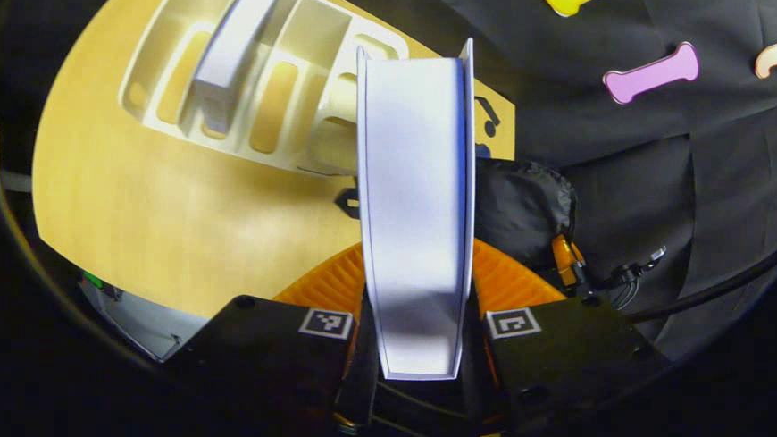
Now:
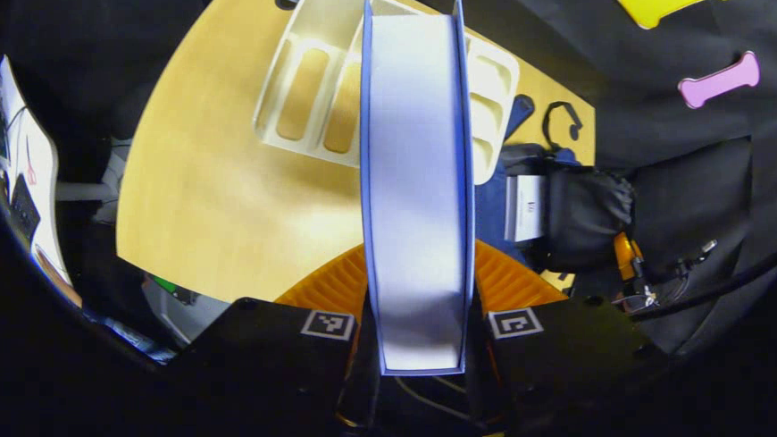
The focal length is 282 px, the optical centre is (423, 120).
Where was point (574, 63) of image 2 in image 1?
[488, 55]
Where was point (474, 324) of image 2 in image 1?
on the gripper
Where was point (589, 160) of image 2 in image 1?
[508, 158]
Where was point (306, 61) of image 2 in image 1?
[198, 44]
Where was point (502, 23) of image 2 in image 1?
[407, 11]
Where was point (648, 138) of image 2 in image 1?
[574, 137]
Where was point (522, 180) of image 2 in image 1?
hidden
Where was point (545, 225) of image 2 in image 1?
hidden
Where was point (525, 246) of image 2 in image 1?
hidden
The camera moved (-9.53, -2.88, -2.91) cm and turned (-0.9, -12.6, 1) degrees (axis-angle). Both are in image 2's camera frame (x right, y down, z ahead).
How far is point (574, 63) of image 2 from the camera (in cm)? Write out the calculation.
Same point in image 1: (488, 55)
Lens distortion: too large to triangulate
Depth ≈ 66.6 cm
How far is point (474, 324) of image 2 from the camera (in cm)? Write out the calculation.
Same point in image 1: it moves with the camera, so can't triangulate
Depth ≈ 7.1 cm
